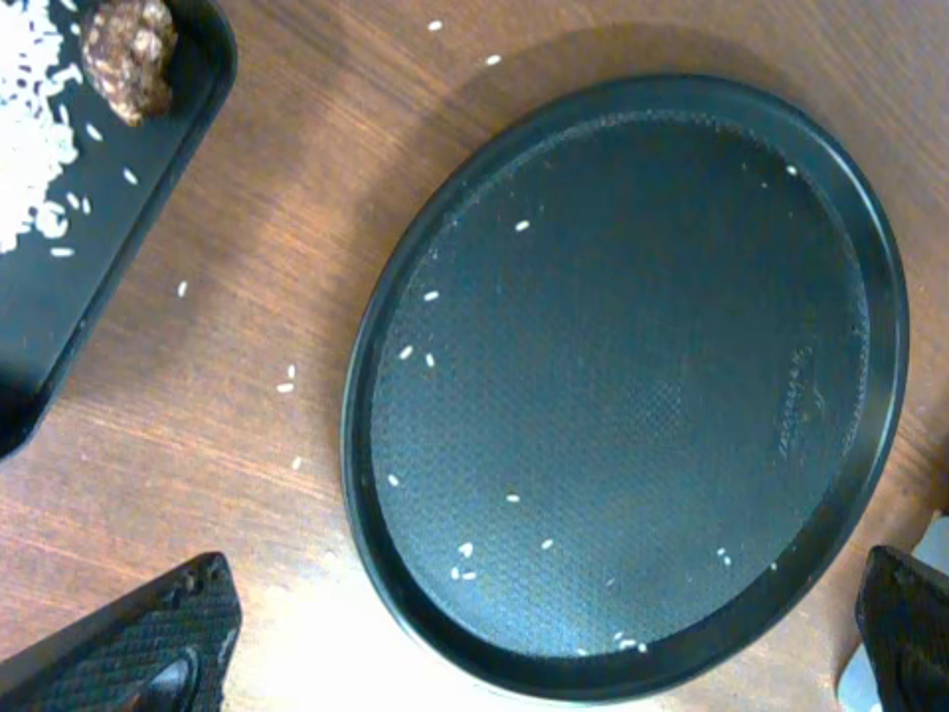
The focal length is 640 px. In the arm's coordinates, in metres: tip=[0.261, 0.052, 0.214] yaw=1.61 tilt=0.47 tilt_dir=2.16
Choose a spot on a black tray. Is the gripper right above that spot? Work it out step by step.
Black tray: pixel (22, 315)
Where the gripper would land: (365, 338)
Gap right in the picture ≈ -0.127 m
Gap up in the picture ≈ 0.015 m
Picture right, in the arm's axes = (cos(yaw), sin(yaw)) = (cos(1.61), sin(1.61)) = (-0.039, 0.999)
Picture up, in the arm's axes = (-sin(yaw), cos(yaw)) = (-0.999, -0.039)
Move = gap right × picture right + gap up × picture up = -0.127 × (-0.039, 0.999) + 0.015 × (-0.999, -0.039) = (-0.010, -0.127) m
New position = tip + move = (0.261, 0.052) + (-0.010, -0.127) = (0.251, -0.075) m
Distance to move = √((-0.010)² + (-0.127)²) = 0.127 m
Lined up (within 0.02 m)? 0.127 ≥ 0.02, so no
